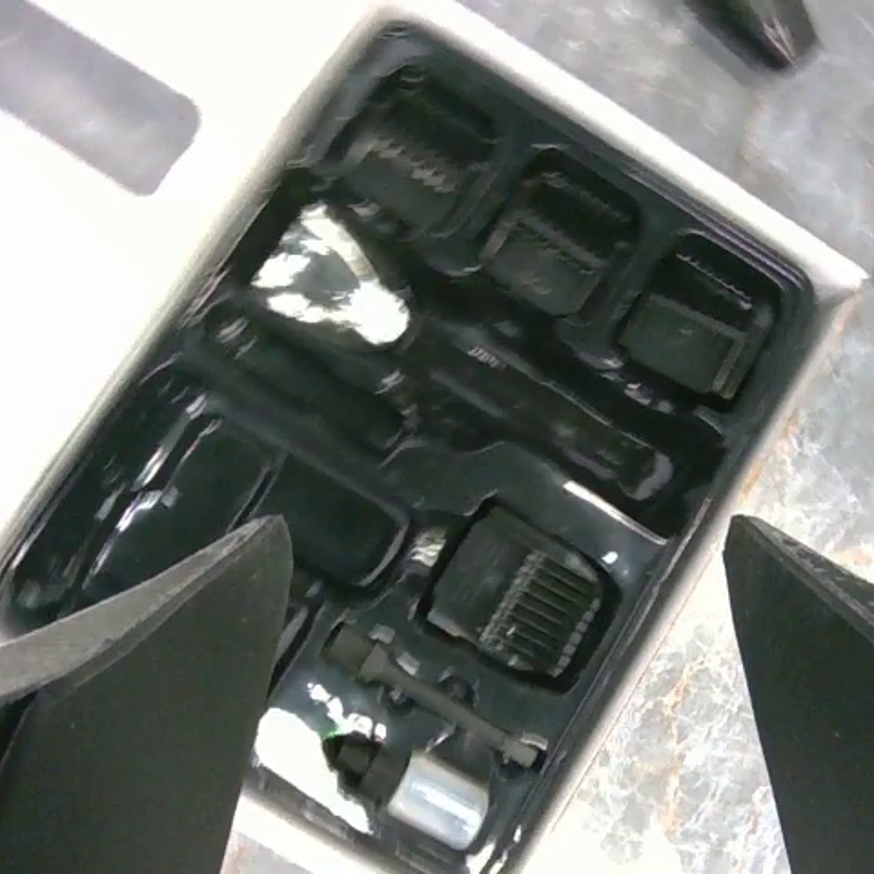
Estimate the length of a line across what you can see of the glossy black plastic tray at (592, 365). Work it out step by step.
Actual size ≈ 22.4 cm
Edges: (274, 690), (615, 153)
Size in pixels = √((615 - 274)² + (690 - 153)²) = 636 px
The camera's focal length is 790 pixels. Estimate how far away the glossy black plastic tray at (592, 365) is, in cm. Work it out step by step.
Distance = focal length × actual size / size in pixels = 790 × 22.4 / 636 = 27.8 cm
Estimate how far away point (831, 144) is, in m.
0.358
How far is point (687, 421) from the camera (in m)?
0.290
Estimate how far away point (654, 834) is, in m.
0.321
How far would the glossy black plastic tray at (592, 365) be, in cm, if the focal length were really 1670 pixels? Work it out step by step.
Distance = focal length × actual size / size in pixels = 1670 × 22.4 / 636 = 58.8 cm
